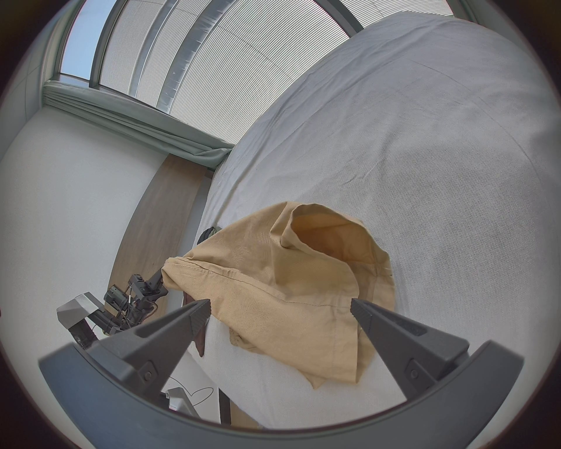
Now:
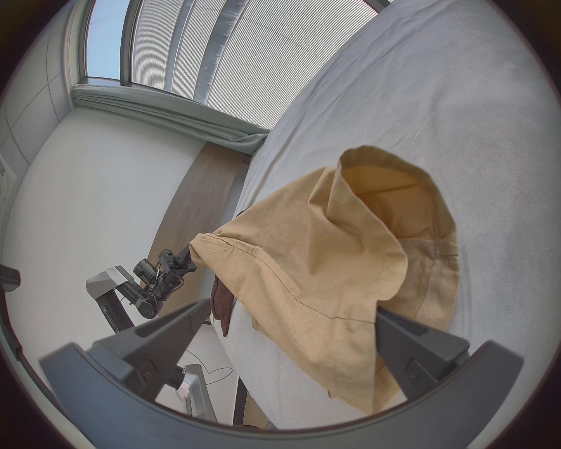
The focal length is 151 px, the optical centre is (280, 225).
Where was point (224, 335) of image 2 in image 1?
[201, 355]
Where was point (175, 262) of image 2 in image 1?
[147, 288]
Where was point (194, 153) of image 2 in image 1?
[156, 165]
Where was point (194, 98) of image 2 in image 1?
[158, 105]
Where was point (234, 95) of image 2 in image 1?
[200, 108]
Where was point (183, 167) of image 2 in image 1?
[144, 180]
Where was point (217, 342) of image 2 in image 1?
[195, 363]
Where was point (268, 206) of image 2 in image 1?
[238, 233]
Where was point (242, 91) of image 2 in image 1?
[209, 104]
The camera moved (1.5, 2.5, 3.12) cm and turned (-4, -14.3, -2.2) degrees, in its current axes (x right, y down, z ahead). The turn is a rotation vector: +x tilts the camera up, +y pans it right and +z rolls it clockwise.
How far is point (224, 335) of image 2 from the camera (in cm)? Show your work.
Match in image 1: (201, 355)
Lens distortion: too large to triangulate
Depth ≈ 47.0 cm
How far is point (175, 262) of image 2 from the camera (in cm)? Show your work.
Match in image 1: (147, 288)
Lens distortion: too large to triangulate
Depth ≈ 33.7 cm
